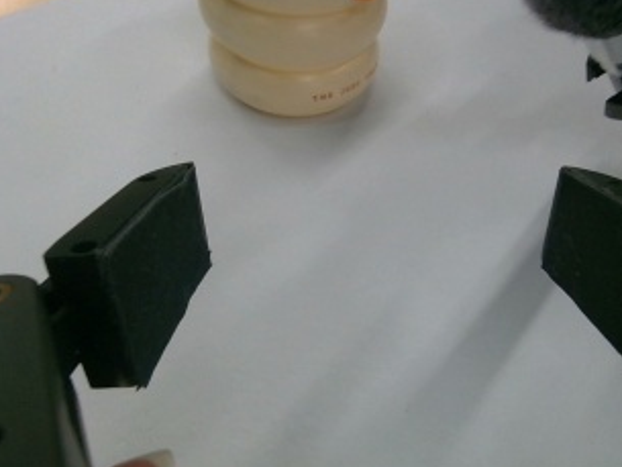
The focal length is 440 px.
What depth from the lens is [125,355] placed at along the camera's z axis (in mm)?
78

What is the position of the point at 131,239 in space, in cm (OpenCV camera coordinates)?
(-3.0, 0.1, 7.8)

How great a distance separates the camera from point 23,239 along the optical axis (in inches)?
8.69

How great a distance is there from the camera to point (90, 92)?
0.905ft

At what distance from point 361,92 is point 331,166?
2.60 inches

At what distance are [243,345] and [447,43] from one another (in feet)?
0.837

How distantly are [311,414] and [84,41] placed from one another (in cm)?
27.7

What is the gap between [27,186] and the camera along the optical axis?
238 millimetres

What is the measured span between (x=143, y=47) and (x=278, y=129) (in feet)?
0.380

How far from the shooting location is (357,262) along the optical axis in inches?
8.50

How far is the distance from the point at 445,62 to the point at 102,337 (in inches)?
11.53

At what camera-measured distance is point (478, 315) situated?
201mm

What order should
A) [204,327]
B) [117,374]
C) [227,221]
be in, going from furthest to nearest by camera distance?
[227,221] → [204,327] → [117,374]

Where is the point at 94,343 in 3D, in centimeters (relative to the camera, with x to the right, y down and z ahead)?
(-3.6, 1.8, 7.7)

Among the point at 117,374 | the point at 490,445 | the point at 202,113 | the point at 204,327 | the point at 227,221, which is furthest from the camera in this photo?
the point at 202,113

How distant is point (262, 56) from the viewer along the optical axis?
22.8cm

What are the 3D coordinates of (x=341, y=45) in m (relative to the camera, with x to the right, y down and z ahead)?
(0.016, -0.097, 0.227)

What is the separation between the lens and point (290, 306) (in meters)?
0.203

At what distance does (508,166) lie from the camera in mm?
251

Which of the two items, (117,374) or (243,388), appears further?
(243,388)

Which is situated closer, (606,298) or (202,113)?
(606,298)

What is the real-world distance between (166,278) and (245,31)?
0.561 ft

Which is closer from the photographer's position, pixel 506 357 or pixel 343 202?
pixel 506 357
